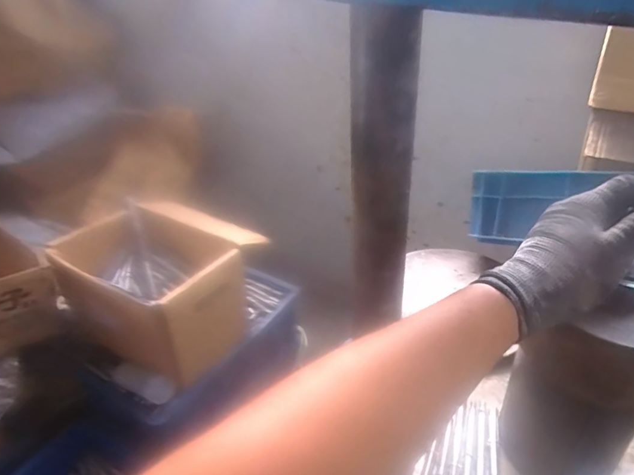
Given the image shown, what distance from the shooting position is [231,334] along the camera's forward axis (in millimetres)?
833

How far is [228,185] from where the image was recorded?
1.28 m

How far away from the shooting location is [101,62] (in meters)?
1.28

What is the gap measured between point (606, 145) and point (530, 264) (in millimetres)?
449

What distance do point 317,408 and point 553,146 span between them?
82.0 cm

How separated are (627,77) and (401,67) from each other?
1.325 feet

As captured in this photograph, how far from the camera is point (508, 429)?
489mm

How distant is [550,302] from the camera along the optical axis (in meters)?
0.30

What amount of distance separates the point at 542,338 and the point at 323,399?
0.739 ft

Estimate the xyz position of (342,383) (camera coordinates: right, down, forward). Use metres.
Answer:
(0.014, 0.082, 0.253)

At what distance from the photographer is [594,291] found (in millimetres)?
301

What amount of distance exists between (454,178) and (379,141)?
69.7cm

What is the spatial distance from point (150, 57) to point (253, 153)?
1.240 ft

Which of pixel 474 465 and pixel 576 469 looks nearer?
pixel 576 469

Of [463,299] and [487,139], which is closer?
[463,299]

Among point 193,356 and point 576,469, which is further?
point 193,356

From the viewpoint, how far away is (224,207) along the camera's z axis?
1280 millimetres

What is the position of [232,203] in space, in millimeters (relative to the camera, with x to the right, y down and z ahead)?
(-233, -94, 1289)

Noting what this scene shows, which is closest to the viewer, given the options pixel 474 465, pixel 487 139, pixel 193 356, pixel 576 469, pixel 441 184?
pixel 576 469

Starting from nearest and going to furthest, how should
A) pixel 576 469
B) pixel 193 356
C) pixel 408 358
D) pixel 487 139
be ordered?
pixel 408 358 < pixel 576 469 < pixel 193 356 < pixel 487 139

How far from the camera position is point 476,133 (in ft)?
3.25

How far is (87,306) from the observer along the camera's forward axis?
843 millimetres

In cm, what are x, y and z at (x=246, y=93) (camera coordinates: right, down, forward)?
(-16.8, -34.8, 111.1)
